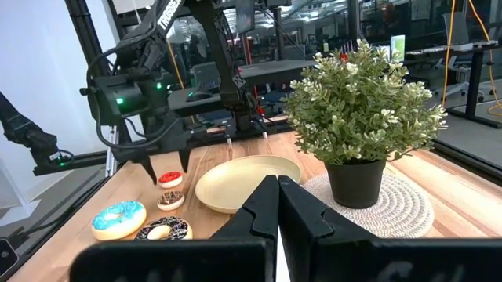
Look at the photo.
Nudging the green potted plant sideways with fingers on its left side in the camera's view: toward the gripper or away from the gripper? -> Away from the gripper.
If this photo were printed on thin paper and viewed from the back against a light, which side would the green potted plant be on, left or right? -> Left.
